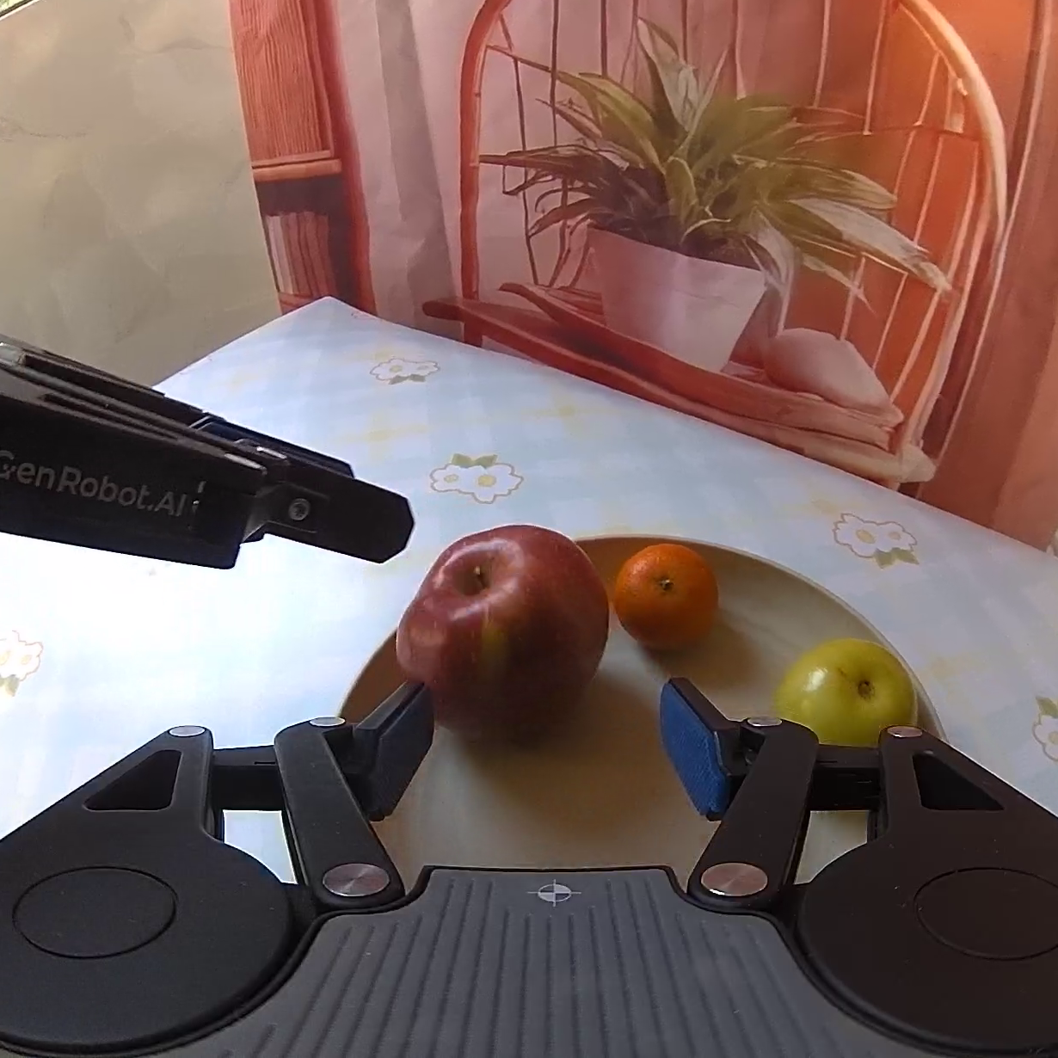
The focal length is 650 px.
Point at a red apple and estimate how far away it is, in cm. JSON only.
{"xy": [501, 632], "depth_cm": 17.8}
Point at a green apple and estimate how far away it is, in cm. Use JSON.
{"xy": [845, 686], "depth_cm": 17.6}
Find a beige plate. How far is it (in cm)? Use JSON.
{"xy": [598, 796], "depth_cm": 19.5}
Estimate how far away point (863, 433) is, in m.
0.408
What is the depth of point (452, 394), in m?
0.392
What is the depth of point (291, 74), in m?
0.476
